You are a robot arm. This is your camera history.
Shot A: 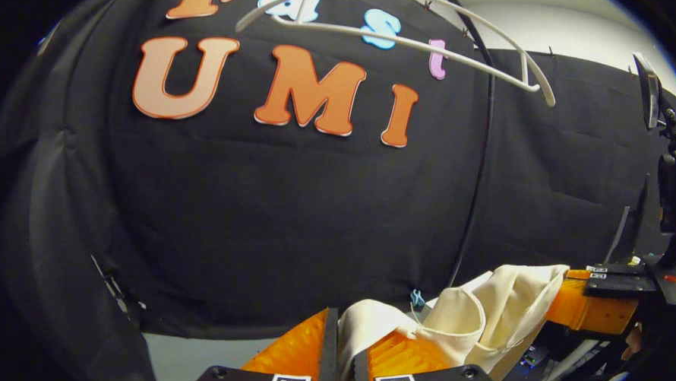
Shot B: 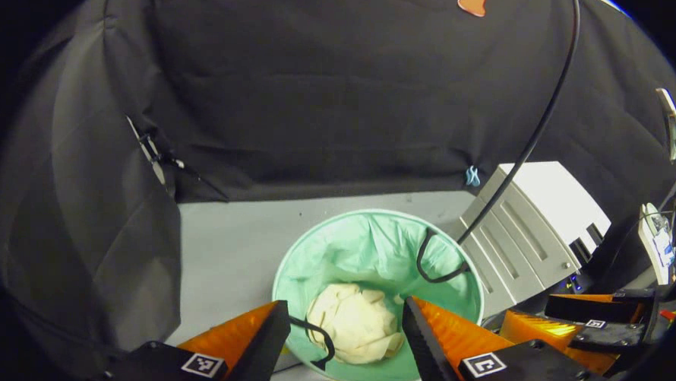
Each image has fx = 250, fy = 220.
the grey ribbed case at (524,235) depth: 20.3 in.
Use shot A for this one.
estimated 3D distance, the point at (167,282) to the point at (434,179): 49.7 in.
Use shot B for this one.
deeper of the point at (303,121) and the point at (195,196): The point at (195,196).
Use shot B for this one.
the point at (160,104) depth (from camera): 24.4 in.
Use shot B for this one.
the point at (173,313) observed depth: 25.0 in.
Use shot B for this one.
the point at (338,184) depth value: 43.4 in.
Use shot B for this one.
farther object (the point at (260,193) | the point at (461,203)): The point at (461,203).
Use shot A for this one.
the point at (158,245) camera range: 26.0 in.
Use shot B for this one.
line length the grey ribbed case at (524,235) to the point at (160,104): 48.1 in.
